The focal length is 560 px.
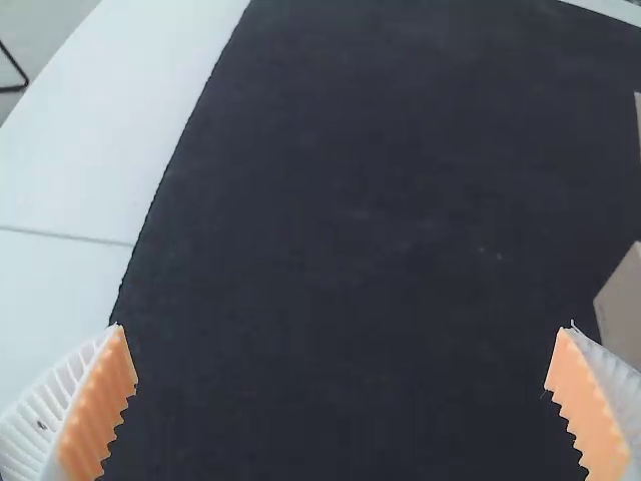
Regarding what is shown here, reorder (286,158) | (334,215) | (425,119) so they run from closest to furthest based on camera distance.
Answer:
(334,215)
(286,158)
(425,119)

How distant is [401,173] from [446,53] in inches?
9.49

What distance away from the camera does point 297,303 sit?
0.415 metres

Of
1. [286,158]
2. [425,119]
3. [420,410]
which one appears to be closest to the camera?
[420,410]

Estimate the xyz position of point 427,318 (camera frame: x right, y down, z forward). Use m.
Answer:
(0.062, 0.051, 0.417)

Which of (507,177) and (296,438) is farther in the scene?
(507,177)

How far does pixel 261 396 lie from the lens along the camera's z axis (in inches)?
14.49

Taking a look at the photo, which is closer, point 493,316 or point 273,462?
point 273,462

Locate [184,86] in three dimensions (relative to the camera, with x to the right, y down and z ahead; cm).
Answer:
(-18.3, -18.7, 58.3)

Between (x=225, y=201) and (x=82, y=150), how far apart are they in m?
0.192

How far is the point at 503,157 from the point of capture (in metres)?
0.537

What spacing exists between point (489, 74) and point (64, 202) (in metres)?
0.507

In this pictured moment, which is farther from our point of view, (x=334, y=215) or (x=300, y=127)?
(x=300, y=127)

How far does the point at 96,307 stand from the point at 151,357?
7.7cm

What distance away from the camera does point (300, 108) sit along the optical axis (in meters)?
0.555

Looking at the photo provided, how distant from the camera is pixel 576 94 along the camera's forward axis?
24.93 inches

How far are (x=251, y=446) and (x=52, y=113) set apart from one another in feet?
1.511

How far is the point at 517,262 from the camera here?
1.499 ft

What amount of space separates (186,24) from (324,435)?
578 mm

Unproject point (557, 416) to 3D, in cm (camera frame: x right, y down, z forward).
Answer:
(16.0, 12.5, 37.2)

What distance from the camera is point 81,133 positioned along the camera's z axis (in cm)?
53.3

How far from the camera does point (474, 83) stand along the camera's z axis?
2.016ft

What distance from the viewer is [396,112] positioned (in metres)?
0.563
